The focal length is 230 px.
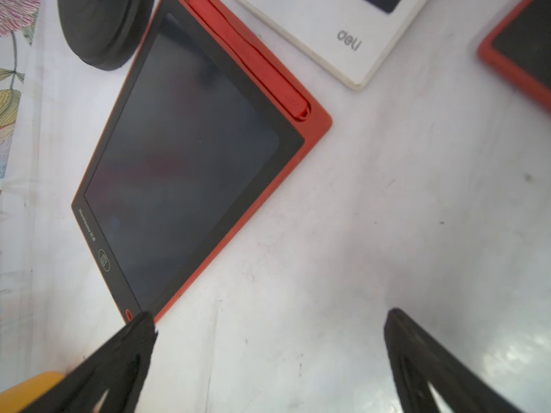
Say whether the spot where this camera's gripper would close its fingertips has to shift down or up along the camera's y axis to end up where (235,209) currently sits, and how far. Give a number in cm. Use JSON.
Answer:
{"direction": "up", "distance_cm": 4.6}

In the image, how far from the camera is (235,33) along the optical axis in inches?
4.98

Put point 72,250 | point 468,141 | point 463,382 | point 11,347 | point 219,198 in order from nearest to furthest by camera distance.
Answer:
point 463,382
point 468,141
point 219,198
point 72,250
point 11,347

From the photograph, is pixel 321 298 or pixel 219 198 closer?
pixel 321 298

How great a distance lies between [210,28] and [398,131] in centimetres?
12.0

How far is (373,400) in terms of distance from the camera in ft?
0.372

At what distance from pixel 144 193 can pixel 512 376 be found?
217 millimetres

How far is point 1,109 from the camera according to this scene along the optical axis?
0.990 ft

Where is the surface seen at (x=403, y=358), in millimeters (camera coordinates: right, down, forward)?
(48, 53, 90)

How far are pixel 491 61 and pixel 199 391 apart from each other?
0.230m

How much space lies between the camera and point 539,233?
0.084 meters

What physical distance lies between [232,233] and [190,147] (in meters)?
0.060

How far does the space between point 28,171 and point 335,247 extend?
38.3 cm

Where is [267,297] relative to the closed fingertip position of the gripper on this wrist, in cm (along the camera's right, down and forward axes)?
(-0.2, 0.1, 3.7)

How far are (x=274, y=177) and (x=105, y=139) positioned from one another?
0.546 feet

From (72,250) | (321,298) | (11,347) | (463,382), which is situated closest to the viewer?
(463,382)

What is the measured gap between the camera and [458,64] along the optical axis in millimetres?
89

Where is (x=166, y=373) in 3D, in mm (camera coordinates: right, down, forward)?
(-86, 121, 181)

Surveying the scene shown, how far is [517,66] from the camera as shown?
3.18 inches

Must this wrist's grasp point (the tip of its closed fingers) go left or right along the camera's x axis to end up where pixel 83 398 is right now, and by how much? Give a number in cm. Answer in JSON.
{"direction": "left", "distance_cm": 4.7}

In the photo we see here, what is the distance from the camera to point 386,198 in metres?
0.103

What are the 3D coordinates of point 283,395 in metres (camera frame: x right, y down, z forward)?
(0.004, 0.100, 0.135)

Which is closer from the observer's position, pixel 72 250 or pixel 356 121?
pixel 356 121

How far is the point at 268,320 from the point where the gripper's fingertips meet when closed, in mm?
41

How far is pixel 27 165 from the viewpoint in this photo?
0.912 ft

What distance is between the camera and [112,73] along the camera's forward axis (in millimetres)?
183
